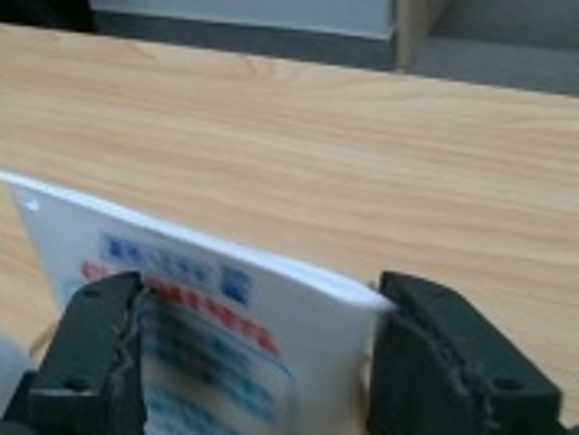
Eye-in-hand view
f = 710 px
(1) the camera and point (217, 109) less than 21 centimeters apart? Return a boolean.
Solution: False
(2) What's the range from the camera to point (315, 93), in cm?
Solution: 39.5 centimeters
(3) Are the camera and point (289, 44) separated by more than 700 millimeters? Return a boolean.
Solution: True
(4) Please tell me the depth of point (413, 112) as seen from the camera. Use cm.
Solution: 37.1 centimeters
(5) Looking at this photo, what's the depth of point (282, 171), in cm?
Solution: 34.8 centimeters
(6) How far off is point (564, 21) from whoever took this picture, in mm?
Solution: 1514 millimeters
